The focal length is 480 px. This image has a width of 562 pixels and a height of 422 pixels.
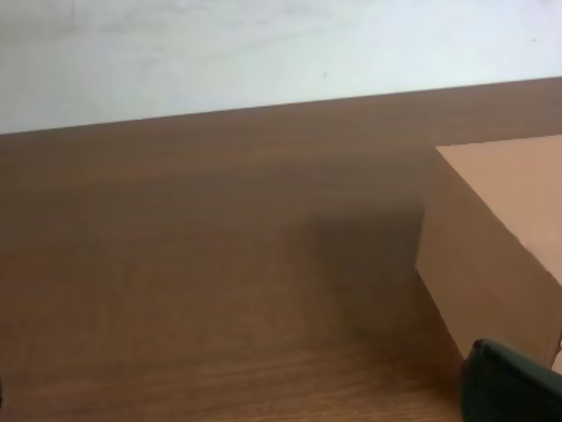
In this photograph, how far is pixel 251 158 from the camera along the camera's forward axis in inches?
19.82

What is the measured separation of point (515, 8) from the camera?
0.588m

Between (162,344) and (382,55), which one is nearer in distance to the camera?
(162,344)

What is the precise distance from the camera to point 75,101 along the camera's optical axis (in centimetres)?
57.9

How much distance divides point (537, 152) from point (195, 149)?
1.123 ft

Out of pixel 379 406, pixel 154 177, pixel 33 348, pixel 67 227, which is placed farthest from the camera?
pixel 154 177

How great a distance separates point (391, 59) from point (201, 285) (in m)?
0.402

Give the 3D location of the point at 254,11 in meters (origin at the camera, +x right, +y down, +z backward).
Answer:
(-0.032, -0.232, -0.548)

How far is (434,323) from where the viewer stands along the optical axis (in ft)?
1.040

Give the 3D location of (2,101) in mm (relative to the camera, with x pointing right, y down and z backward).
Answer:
(-350, -138, -567)

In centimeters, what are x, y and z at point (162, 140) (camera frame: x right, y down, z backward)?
(-13.8, -8.2, -54.6)

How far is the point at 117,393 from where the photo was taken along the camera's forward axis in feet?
0.908

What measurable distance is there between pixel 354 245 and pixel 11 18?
46.2cm

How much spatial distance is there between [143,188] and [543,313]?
0.359m

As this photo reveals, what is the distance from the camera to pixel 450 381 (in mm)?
282

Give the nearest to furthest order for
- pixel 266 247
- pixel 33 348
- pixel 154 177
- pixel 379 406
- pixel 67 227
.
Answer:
pixel 379 406
pixel 33 348
pixel 266 247
pixel 67 227
pixel 154 177

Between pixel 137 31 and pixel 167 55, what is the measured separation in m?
0.043

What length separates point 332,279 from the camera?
352 mm

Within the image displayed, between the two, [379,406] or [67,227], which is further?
[67,227]

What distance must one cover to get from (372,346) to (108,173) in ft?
1.070

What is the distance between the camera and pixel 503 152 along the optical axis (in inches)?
11.29

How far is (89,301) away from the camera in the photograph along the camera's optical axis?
338mm
